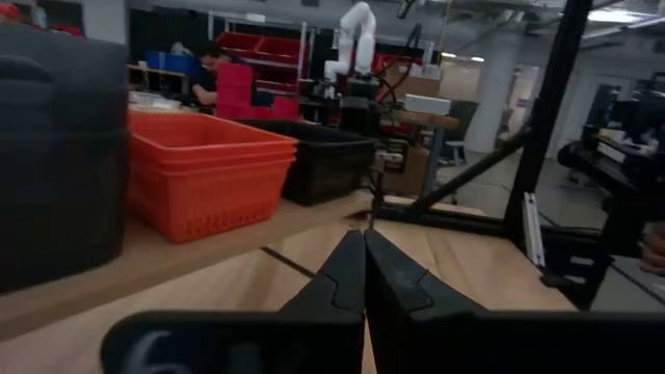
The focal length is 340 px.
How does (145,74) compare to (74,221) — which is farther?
(145,74)

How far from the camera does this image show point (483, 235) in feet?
2.464

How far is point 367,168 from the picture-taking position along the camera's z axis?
0.382m

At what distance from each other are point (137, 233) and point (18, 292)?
0.252 feet

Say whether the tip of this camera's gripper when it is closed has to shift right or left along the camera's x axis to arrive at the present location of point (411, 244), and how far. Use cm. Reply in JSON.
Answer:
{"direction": "right", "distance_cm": 13.9}

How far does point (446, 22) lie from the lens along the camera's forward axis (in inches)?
194.06

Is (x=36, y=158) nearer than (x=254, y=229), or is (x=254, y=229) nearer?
(x=36, y=158)

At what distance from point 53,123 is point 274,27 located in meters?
4.862

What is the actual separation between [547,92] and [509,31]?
16.529ft

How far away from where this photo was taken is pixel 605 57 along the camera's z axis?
4.558 meters

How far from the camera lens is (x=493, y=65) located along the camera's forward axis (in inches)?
192.43

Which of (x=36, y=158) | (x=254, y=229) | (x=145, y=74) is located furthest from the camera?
(x=145, y=74)

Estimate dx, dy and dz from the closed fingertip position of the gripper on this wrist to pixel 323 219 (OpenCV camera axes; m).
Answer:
(-0.021, 0.010, 0.223)

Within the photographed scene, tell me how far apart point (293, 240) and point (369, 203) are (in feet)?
0.774

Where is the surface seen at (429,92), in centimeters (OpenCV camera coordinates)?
(74.1, -75.6, 261.7)

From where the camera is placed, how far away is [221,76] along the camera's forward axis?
2.160 metres

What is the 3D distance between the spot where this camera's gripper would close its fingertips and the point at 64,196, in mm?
163

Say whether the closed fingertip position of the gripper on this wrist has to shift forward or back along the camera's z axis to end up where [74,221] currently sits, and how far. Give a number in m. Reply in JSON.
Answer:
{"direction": "forward", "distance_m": 0.069}

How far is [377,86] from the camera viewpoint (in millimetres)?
570

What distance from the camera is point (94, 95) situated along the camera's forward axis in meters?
0.171

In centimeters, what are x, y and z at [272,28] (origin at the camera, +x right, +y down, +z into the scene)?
(-83.0, -216.3, 448.5)

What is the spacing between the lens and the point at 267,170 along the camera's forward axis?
0.886 ft

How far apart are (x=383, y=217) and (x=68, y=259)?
2.065 ft

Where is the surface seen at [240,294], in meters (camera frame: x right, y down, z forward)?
(-0.116, 0.129, 0.414)

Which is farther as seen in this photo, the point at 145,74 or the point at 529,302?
the point at 145,74

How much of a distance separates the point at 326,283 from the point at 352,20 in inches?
94.70

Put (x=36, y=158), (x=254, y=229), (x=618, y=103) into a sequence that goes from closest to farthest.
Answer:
(x=36, y=158) < (x=254, y=229) < (x=618, y=103)
